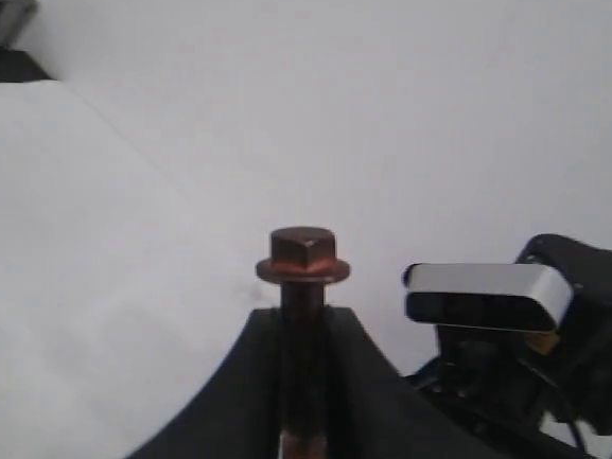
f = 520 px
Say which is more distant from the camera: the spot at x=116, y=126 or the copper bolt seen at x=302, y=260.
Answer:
The spot at x=116, y=126.
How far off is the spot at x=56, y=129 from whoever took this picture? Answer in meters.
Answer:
0.631 meters.
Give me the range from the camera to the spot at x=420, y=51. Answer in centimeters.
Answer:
57.0 centimeters.
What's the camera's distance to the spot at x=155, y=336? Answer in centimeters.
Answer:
52.6 centimeters.
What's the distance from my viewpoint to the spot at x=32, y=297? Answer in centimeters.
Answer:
45.3 centimeters.
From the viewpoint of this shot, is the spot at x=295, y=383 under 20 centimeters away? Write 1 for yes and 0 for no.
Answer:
1
